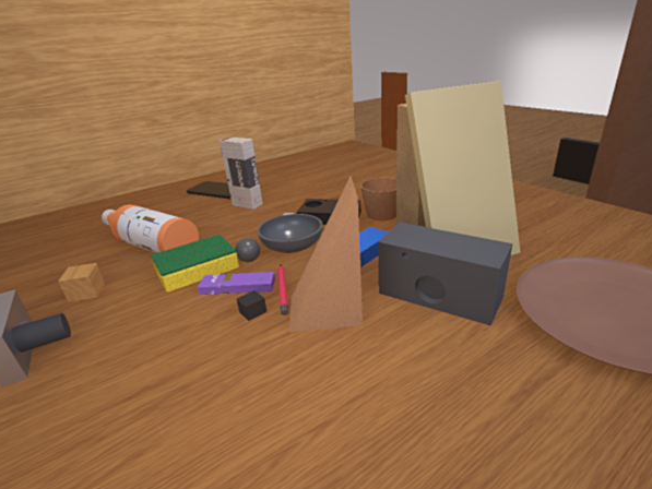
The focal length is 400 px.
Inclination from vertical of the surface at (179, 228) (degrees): 0
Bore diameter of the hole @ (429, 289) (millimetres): 41
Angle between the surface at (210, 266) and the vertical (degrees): 1
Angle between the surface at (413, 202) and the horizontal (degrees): 90
